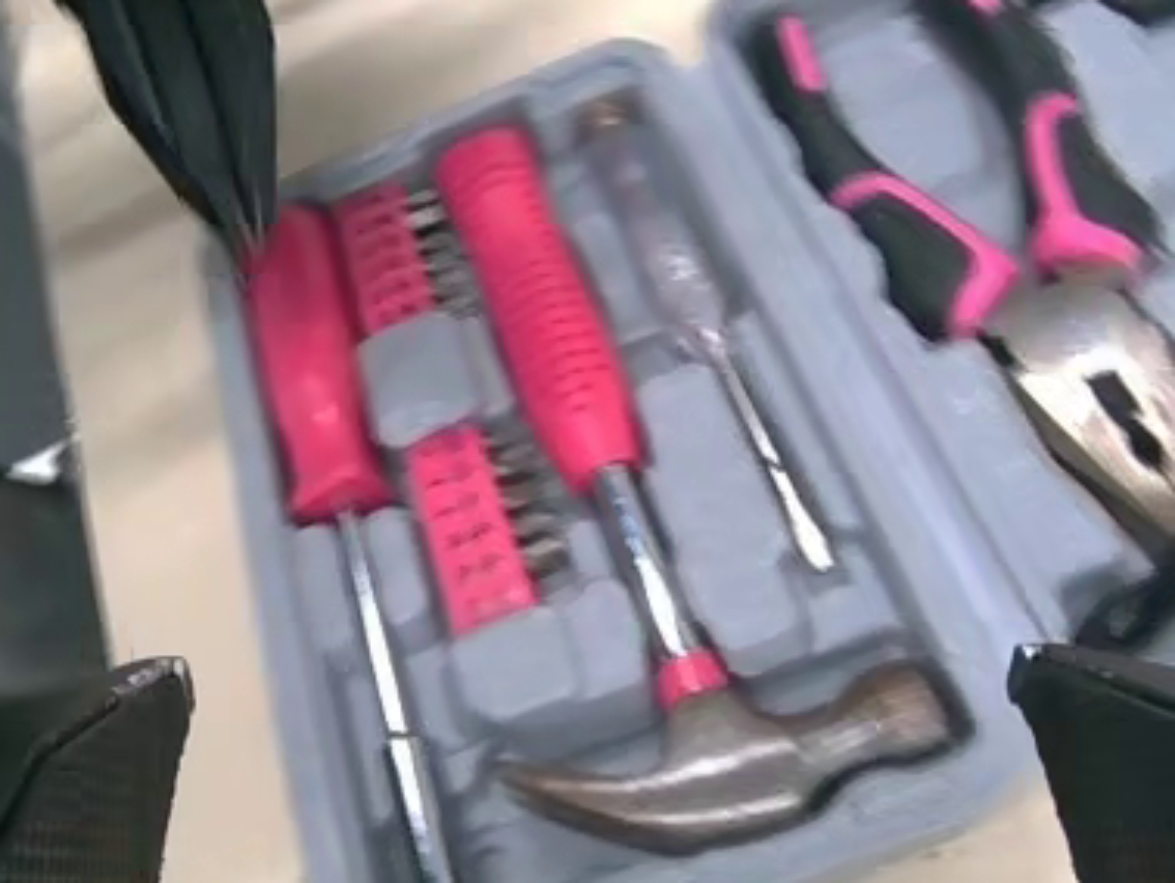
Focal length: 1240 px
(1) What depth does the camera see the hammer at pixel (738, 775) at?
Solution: 20.1 cm
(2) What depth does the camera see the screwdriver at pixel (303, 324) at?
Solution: 27.2 cm
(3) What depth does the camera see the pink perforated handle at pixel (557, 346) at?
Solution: 24.8 cm
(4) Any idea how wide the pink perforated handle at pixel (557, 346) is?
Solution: 2.1 cm
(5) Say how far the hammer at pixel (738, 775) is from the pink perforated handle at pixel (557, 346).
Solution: 9.5 cm
